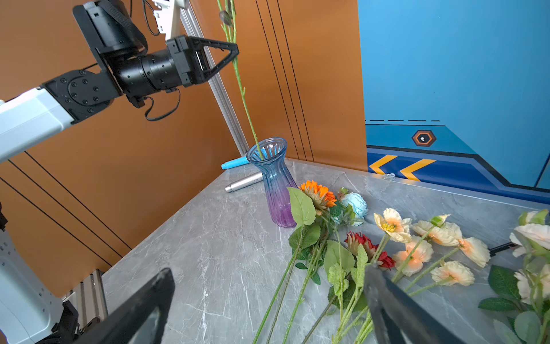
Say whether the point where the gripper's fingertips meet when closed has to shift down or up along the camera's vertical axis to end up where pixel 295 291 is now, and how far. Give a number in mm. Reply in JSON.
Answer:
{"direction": "down", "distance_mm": 192}

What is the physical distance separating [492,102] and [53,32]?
1052 millimetres

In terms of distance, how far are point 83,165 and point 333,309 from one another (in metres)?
0.79

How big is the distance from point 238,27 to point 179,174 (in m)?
0.57

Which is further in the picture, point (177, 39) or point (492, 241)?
point (492, 241)

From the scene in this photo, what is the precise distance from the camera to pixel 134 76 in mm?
315

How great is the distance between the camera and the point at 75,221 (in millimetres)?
618

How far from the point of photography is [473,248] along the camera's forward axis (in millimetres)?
344

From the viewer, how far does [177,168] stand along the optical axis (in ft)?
2.69

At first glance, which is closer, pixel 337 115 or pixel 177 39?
pixel 177 39

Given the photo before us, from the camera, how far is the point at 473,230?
391 millimetres

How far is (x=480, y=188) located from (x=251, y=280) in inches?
23.26

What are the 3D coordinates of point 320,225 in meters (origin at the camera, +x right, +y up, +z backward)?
(0.119, -0.125, -0.448)

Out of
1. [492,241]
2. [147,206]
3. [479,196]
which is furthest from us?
[147,206]

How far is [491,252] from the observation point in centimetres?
33.9

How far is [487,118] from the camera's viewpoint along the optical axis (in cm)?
39.1

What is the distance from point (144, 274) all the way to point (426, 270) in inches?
28.34

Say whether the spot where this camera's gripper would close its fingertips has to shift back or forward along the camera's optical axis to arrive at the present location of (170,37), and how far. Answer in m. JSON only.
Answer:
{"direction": "forward", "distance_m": 0.210}

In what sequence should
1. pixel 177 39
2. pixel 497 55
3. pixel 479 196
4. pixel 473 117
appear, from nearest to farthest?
pixel 177 39 → pixel 497 55 → pixel 473 117 → pixel 479 196

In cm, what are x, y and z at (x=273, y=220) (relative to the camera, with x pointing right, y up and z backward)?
(1.2, -14.0, -55.2)

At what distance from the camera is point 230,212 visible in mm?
674

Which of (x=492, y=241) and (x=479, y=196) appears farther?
(x=479, y=196)

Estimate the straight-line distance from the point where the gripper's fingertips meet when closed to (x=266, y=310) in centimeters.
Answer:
37.6

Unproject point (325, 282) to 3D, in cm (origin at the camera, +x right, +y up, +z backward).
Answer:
(11.9, -22.3, -40.2)

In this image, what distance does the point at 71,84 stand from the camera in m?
0.28

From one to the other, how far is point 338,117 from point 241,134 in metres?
0.54

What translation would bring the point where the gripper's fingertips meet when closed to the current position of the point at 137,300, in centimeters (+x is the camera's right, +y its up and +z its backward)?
(-5.1, 0.4, 2.2)
